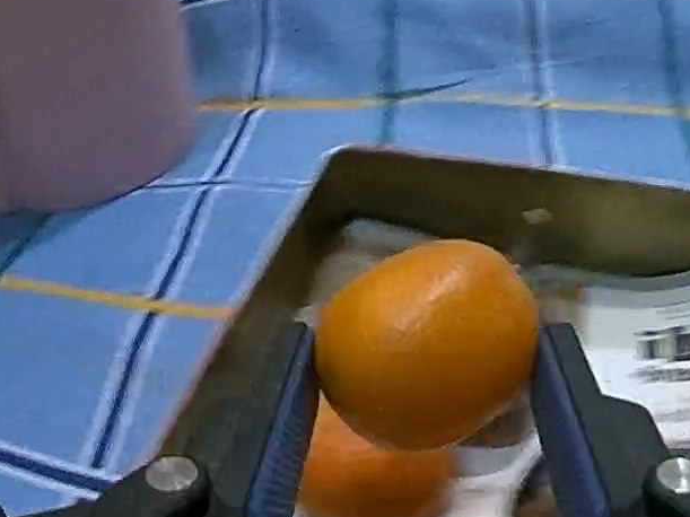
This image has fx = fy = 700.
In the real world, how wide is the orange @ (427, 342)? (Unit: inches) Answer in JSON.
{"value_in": 1.5}
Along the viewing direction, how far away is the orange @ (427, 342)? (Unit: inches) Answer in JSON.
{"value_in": 4.2}
